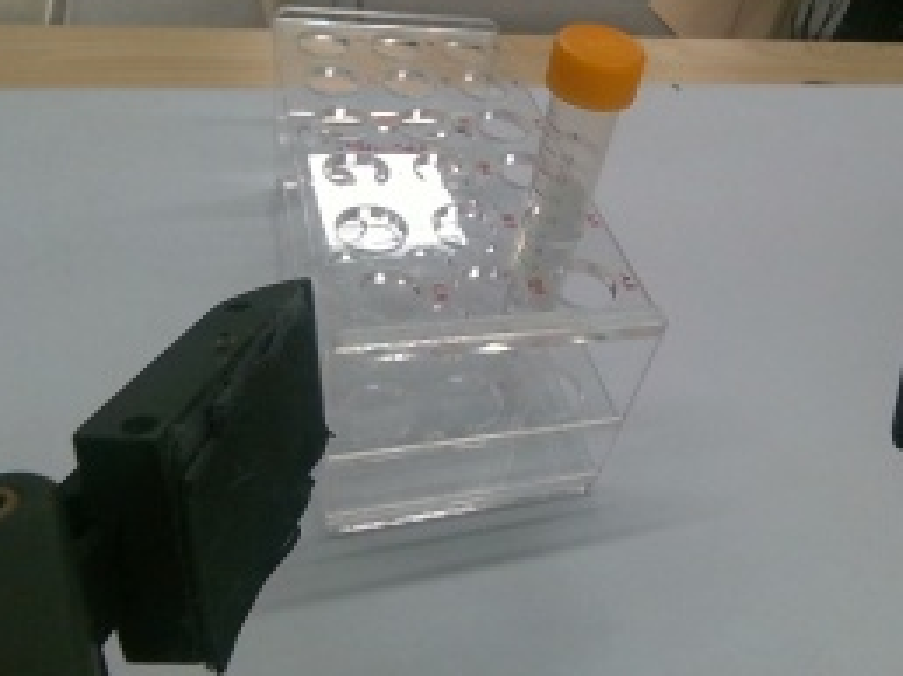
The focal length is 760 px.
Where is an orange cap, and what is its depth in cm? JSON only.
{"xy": [596, 64], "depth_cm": 16.3}
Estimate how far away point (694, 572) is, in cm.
21.5
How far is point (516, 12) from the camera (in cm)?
209.3
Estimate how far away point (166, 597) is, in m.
0.07
